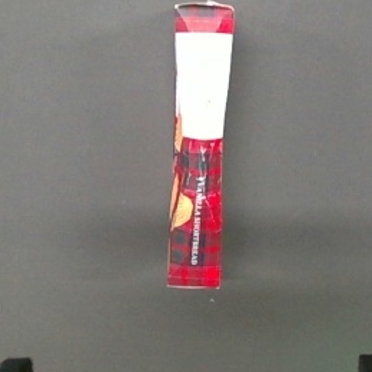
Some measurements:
Along the viewing direction, how far away is the spot at column 152, row 92?
Approximately 49.6 cm.
Under 20 cm from the camera, the red cookie box at column 202, row 149?
Nope.
What's the z-distance of the spot at column 275, row 7 from the camera?
Approximately 47.3 cm.
What is the depth value of the spot at column 276, row 162?
Approximately 51.0 cm.
is the spot at column 169, row 162 closer than 30 cm to the camera
Nope.
I want to know how far the spot at column 364, row 306 is from the camera.
Approximately 54.7 cm.
What's the z-distance of the spot at column 235, row 123 from the camera?
Approximately 50.1 cm.
